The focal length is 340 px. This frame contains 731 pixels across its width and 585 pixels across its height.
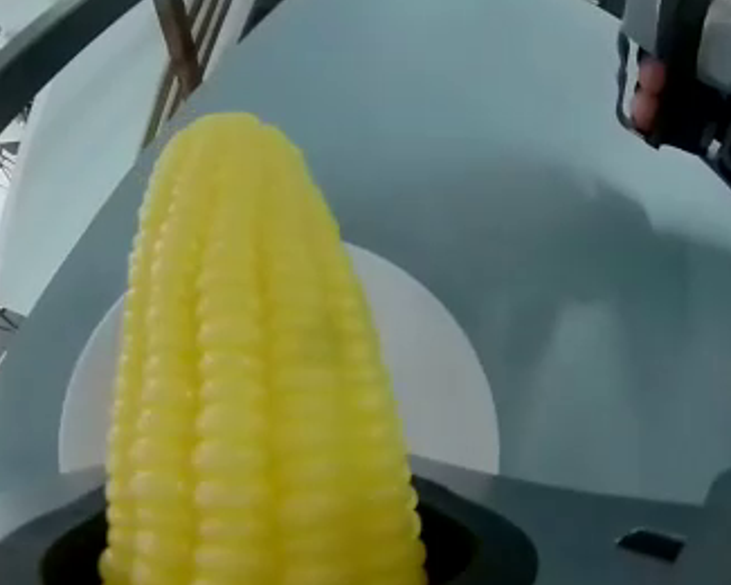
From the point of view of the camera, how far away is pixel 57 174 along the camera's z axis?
1.156 m

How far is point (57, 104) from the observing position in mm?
1035

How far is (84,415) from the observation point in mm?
97

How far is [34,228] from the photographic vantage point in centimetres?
110.2

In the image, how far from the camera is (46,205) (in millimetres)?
1135

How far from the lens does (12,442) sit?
81 millimetres

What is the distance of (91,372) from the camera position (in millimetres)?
100

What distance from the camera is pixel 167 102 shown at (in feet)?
6.410

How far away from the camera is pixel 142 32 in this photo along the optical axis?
1440 millimetres
